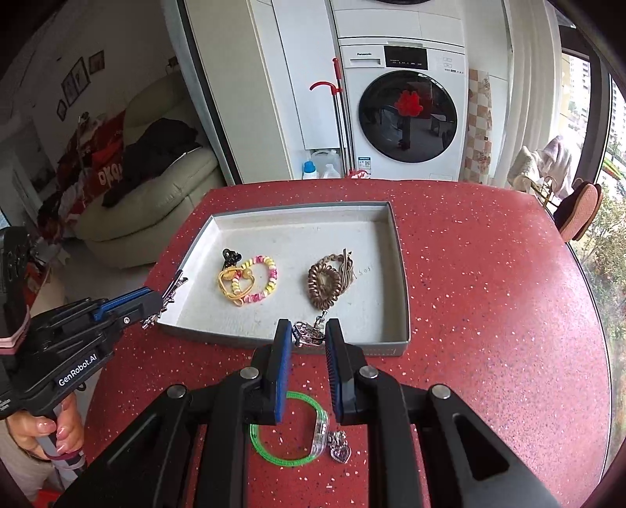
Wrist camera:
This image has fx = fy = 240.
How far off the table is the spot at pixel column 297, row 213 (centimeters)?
Relative to the table, the height of the spot at pixel column 297, row 213 is 2.2cm.
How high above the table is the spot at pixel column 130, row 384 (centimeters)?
The spot at pixel column 130, row 384 is 0.0cm above the table.
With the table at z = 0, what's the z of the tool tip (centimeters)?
The fingertips are 11.3cm off the table.
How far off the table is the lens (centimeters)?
The lens's height over the table is 23.3cm.
